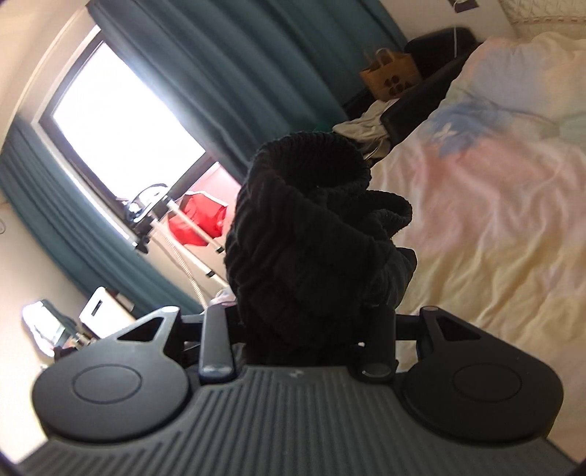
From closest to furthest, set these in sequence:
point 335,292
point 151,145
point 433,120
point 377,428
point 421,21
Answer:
point 377,428 → point 335,292 → point 433,120 → point 421,21 → point 151,145

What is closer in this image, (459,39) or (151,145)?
(459,39)

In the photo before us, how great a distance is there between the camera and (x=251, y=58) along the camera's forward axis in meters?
1.377

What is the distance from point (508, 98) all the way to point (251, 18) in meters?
1.454

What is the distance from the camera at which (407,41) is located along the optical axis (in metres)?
1.417

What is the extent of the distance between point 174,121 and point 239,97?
1.765 ft

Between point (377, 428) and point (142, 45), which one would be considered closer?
point (377, 428)

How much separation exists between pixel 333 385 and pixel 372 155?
3.904 feet

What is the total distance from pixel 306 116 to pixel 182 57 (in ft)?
2.784

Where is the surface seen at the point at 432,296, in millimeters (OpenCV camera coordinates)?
(205, 107, 373)

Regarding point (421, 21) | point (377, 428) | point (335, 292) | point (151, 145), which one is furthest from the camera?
point (151, 145)

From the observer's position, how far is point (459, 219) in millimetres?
420

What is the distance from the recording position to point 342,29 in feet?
4.505

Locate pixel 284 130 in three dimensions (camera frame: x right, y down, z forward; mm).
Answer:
(-86, -579, 1580)

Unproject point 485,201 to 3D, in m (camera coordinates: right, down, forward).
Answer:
(0.327, -0.043, 0.395)

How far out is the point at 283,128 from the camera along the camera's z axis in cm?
157.5

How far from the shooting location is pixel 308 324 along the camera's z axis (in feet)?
0.260

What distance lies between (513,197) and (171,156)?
1936 mm

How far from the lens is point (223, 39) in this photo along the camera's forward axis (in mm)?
1303

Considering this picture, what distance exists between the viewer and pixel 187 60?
4.206ft

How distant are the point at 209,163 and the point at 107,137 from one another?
870 mm

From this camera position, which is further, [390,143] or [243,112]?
[243,112]

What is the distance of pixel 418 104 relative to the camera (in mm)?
890
